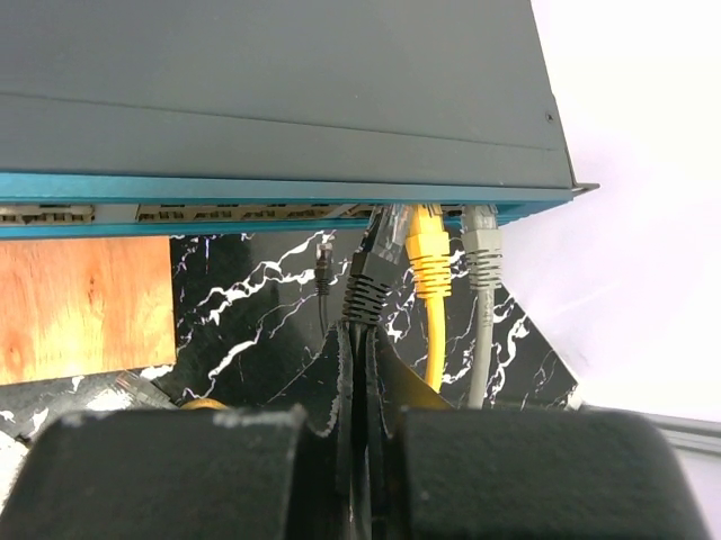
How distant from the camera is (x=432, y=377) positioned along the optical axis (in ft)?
0.49

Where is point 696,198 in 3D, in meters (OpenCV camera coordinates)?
(0.249, -0.057, 0.327)

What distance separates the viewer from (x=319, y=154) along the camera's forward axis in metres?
0.12

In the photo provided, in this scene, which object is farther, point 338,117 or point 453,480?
point 338,117

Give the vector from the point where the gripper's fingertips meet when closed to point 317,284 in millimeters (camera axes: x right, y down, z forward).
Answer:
(-46, -10, 292)

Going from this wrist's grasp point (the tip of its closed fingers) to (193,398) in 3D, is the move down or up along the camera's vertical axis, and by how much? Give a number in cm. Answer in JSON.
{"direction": "down", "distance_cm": 8.7}

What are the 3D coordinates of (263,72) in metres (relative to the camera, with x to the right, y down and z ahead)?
(-0.026, -0.053, 0.114)

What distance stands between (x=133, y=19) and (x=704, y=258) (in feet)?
1.37

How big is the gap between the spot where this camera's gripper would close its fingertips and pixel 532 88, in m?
0.12

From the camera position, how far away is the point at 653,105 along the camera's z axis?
30.4cm

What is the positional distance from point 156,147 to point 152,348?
30.4 cm

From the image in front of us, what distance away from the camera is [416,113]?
0.14m

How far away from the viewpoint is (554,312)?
1.714ft

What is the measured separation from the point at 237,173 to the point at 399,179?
4.9 centimetres

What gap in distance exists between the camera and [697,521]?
1.15 inches

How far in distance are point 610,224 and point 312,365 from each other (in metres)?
0.38

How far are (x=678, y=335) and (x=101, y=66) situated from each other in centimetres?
49.8

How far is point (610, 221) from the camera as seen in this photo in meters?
0.39

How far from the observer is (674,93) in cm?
29.1

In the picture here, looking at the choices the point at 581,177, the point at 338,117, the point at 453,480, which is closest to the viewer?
the point at 453,480

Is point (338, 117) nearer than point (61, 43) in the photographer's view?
No

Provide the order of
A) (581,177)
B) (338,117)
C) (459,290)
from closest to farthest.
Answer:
1. (338,117)
2. (581,177)
3. (459,290)

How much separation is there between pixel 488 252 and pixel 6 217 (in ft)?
0.47

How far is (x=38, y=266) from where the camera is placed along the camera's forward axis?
0.33 m

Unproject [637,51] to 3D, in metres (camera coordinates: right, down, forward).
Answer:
(0.180, -0.148, 0.289)

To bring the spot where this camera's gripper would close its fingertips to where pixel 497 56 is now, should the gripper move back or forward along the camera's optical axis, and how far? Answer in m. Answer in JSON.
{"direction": "forward", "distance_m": 0.019}

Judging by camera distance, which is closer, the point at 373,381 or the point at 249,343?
the point at 373,381
